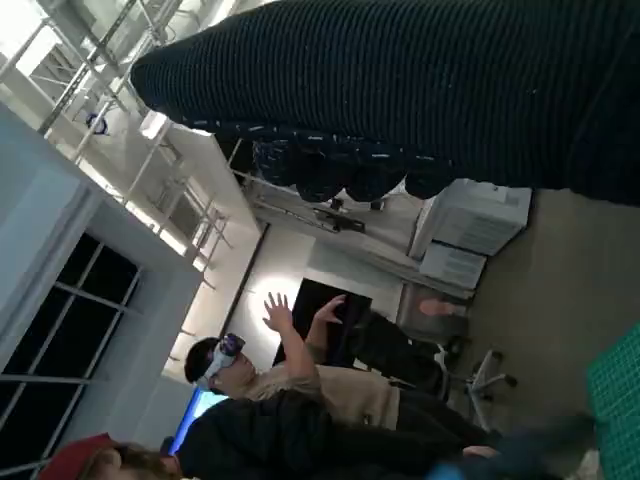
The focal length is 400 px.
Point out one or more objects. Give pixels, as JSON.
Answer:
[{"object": "person", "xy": [299, 385]}]

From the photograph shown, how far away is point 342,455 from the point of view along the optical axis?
720mm
